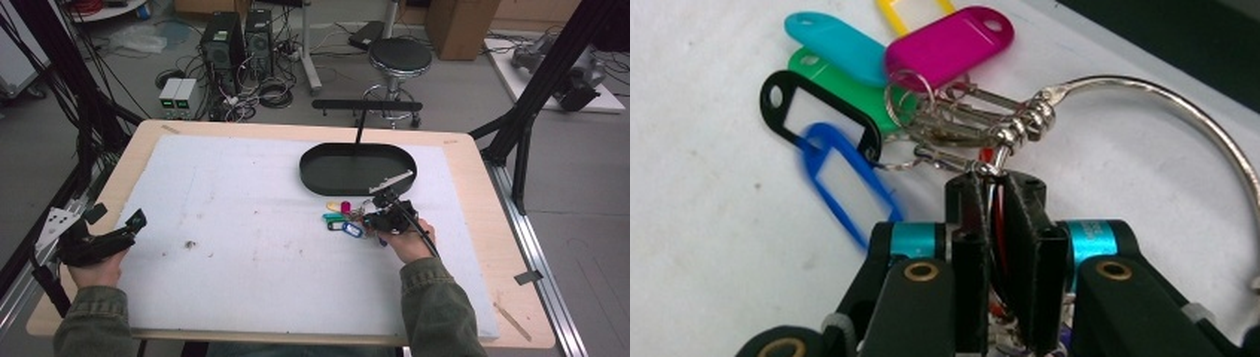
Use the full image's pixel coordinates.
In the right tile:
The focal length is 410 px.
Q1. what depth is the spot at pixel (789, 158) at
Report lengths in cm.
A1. 13.5 cm

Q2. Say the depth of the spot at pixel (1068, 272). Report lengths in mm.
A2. 76 mm

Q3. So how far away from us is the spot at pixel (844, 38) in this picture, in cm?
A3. 14.2 cm

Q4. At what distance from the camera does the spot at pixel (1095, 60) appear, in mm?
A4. 137 mm

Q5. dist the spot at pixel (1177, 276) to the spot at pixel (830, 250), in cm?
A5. 10.4 cm

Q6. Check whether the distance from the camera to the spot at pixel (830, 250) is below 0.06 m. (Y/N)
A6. N

